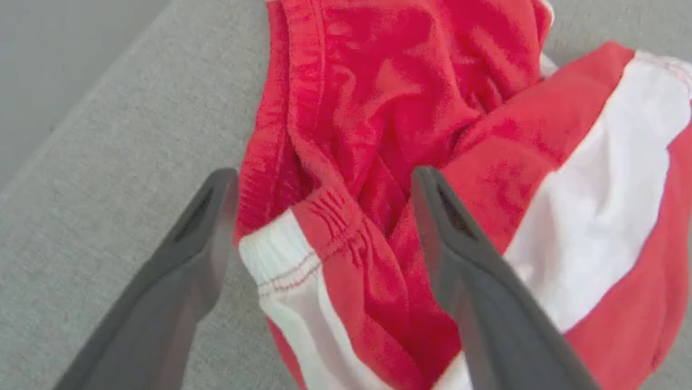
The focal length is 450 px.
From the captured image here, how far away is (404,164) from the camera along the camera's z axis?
18.4 cm

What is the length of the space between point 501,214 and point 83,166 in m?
0.189

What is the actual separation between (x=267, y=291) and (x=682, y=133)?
194 millimetres

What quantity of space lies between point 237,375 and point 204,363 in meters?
0.014

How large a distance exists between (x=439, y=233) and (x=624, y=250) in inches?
3.94

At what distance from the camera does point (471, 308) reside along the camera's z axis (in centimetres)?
7.8

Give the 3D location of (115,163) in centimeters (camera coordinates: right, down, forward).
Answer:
(-11.3, -1.5, 20.7)

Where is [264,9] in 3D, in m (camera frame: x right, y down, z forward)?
(-0.047, -0.107, 0.242)

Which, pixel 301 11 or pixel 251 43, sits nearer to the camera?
pixel 301 11

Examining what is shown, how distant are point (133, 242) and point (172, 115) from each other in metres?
0.067

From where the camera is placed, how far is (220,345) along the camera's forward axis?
18.5 centimetres

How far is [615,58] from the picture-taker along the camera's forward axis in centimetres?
21.4

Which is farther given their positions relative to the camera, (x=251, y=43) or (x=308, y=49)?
(x=251, y=43)

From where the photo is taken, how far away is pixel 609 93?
0.188m

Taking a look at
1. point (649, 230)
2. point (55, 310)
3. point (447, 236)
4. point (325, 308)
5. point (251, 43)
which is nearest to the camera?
point (447, 236)

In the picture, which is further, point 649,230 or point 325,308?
point 649,230

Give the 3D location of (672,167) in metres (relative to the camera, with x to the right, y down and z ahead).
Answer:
(0.131, -0.011, 0.185)

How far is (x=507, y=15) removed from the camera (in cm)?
21.1

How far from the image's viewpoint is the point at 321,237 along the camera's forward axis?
12.6 cm

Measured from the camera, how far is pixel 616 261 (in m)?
0.154

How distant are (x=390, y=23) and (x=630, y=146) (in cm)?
10.9

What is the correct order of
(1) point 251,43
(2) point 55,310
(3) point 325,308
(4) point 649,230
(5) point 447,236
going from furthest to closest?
1. (1) point 251,43
2. (2) point 55,310
3. (4) point 649,230
4. (3) point 325,308
5. (5) point 447,236

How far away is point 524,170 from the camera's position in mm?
163
